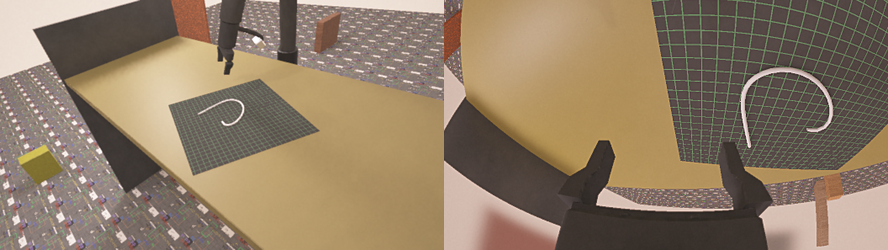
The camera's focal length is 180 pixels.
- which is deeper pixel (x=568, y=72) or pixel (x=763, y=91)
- pixel (x=568, y=72)
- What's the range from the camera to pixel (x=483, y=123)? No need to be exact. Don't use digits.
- eighteen inches
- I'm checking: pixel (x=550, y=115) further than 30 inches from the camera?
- no
